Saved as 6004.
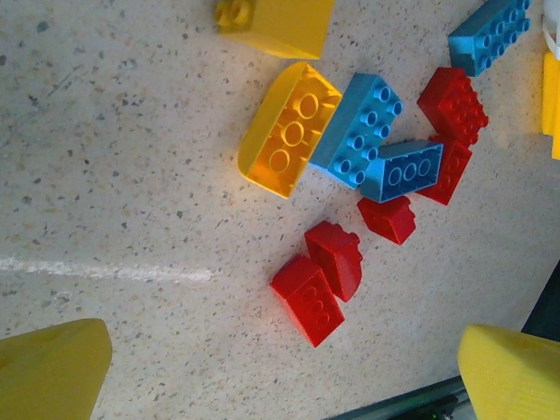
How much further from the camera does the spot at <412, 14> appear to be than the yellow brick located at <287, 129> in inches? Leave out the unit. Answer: 1.7
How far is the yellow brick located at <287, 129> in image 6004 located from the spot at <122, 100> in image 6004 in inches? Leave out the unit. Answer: 3.1
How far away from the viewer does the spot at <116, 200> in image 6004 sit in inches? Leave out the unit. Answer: 6.5
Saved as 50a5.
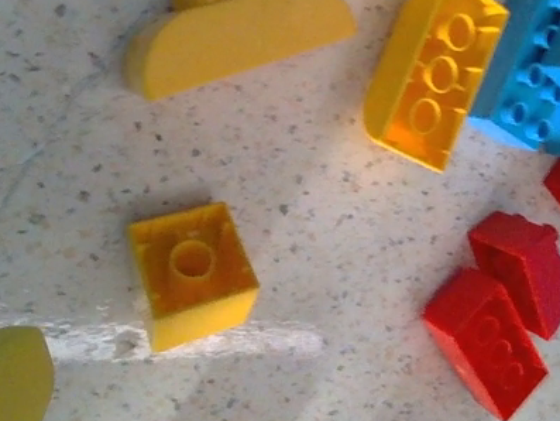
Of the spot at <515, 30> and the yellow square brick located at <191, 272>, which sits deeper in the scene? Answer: spot at <515, 30>
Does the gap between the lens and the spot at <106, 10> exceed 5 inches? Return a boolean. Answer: True
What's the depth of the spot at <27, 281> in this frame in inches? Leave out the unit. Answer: 6.6
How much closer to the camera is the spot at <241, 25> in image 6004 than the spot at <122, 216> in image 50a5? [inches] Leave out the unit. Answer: 1.1
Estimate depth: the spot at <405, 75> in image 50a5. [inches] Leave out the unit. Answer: 7.0
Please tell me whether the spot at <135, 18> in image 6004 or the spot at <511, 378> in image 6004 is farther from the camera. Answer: spot at <135, 18> in image 6004
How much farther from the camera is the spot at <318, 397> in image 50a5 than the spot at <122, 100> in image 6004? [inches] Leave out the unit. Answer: 3.0
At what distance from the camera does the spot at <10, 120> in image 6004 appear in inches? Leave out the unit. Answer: 5.2
